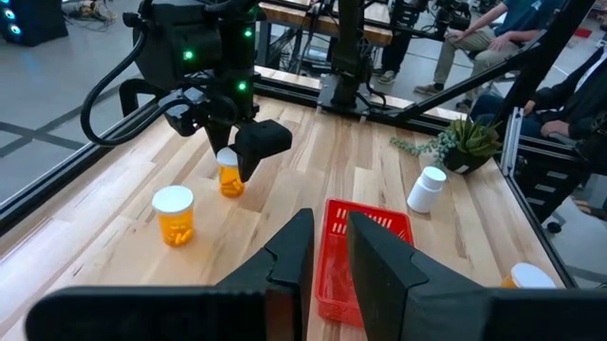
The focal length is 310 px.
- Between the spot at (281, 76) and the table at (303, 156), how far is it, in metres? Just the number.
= 0.361
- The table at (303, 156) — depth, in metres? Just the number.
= 0.581
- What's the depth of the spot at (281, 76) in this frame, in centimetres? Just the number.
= 84.6
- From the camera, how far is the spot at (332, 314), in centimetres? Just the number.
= 32.6
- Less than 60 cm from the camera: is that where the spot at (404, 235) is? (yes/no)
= yes
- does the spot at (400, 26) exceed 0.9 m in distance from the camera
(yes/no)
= yes
